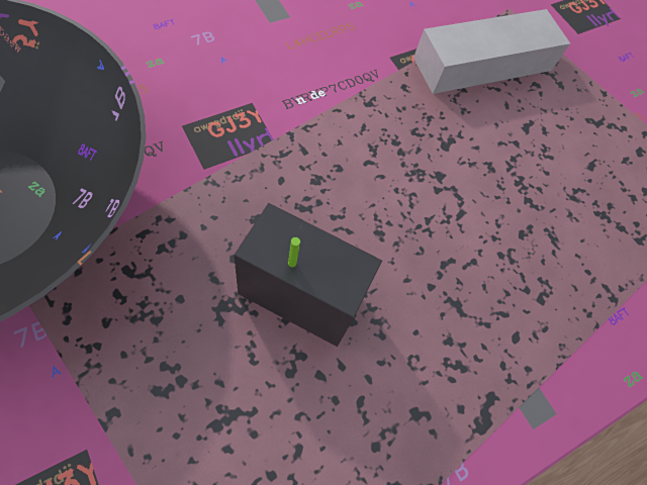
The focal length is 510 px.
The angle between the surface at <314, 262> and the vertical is 90 degrees.
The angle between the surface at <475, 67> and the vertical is 0 degrees.
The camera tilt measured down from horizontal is 64 degrees.
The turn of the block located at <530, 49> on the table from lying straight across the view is 19 degrees.
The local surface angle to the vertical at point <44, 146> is 49 degrees.
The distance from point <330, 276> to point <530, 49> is 28 cm.
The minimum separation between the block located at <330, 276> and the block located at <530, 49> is 19 cm.
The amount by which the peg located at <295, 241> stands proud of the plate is 3 cm.
